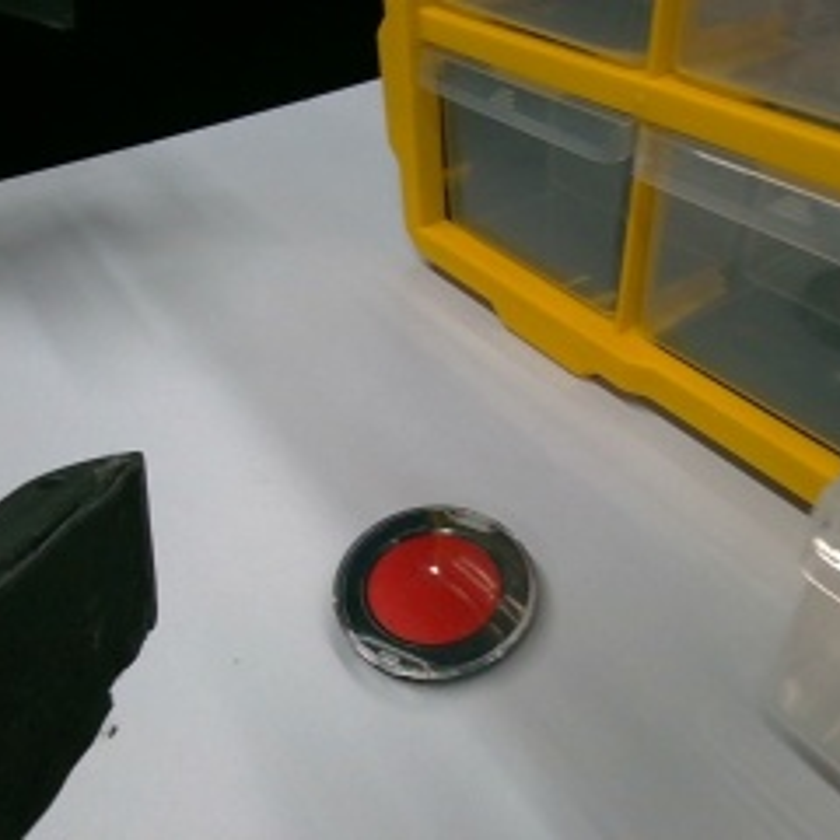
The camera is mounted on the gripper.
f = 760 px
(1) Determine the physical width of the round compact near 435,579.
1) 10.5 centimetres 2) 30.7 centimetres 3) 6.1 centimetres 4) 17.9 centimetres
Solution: 3
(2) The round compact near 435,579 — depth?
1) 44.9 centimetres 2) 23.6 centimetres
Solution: 2
